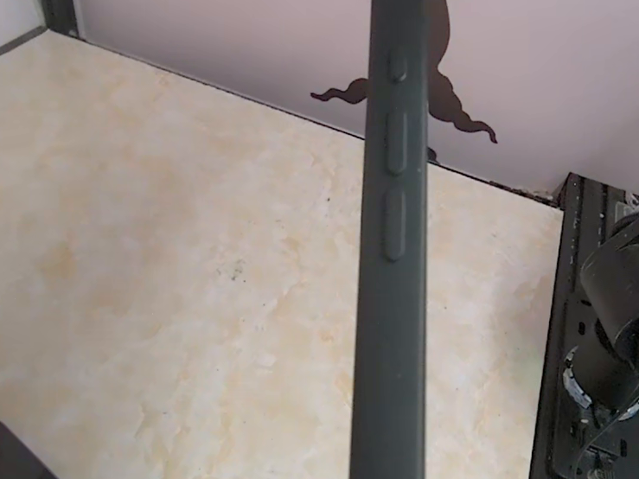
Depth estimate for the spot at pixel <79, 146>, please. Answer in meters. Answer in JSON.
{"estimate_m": 0.656}
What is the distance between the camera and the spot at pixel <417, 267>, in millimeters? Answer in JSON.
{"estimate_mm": 85}
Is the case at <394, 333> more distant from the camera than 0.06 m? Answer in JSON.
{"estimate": true}
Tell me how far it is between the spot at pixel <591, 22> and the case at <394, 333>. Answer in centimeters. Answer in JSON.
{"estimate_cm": 65.3}
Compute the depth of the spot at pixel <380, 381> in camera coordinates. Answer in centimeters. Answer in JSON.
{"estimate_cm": 7.9}
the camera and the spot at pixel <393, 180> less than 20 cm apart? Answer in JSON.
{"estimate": true}
